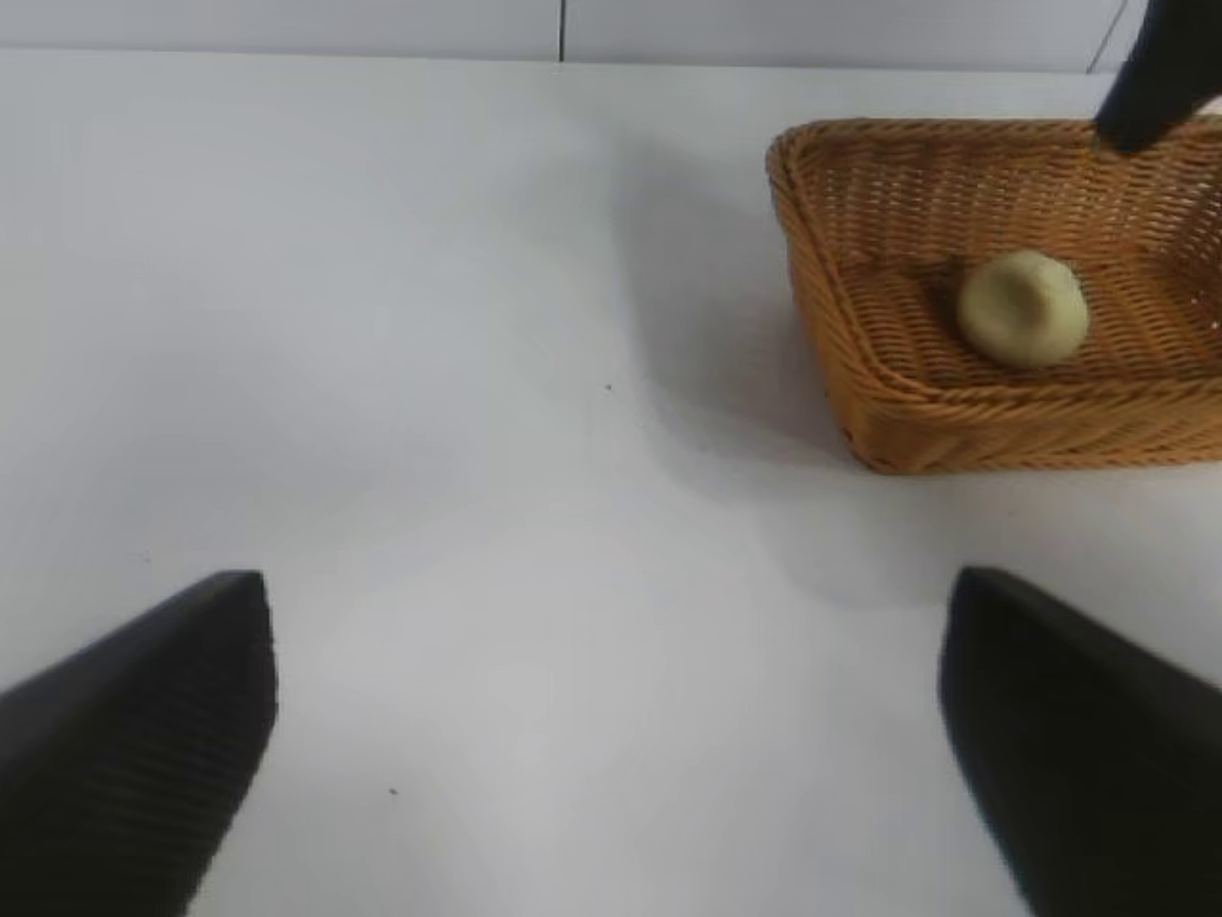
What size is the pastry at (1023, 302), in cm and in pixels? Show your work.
True size ≈ 5.9 cm
Endpoints: (1023, 251), (1023, 367)
Apparent size = 367 - 251 = 116 px
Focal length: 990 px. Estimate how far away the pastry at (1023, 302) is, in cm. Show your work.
Depth = focal length · true size / apparent size = 990 · 5.9 / 116 = 50.4 cm
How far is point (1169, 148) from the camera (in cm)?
51.7
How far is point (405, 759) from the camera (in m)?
0.355
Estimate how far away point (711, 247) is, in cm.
56.7
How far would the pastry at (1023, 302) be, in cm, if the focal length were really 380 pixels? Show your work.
Depth = focal length · true size / apparent size = 380 · 5.9 / 116 = 19.3 cm
